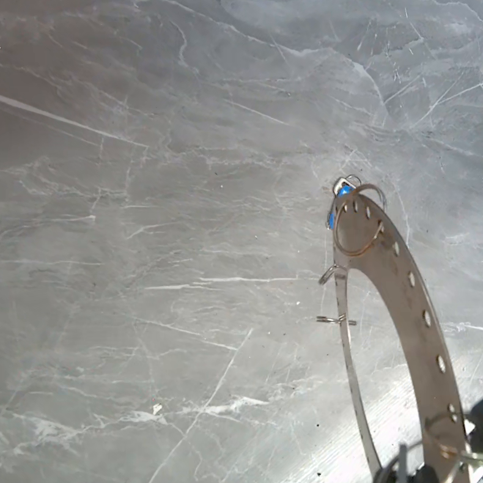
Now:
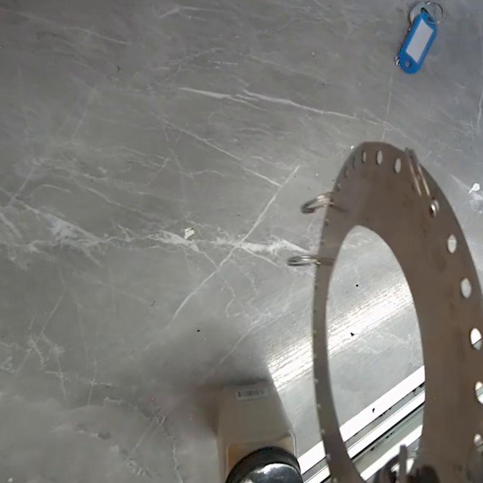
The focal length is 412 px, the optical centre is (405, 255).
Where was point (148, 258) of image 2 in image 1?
[120, 439]
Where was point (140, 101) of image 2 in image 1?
[113, 306]
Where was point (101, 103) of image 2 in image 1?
[80, 314]
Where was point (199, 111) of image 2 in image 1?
[162, 303]
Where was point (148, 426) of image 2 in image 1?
out of view
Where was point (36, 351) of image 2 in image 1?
out of view
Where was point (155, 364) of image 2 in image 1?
out of view
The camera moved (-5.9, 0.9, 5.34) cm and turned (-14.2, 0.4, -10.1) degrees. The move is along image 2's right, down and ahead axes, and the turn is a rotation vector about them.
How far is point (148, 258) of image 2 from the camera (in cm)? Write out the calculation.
Same point in image 1: (120, 439)
Lens distortion: small, but non-square pixels can throw off triangulation
Estimated depth ~ 28.2 cm
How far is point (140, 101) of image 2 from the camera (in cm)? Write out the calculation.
Same point in image 1: (113, 306)
Lens distortion: small, but non-square pixels can throw off triangulation
Estimated depth ~ 26.9 cm
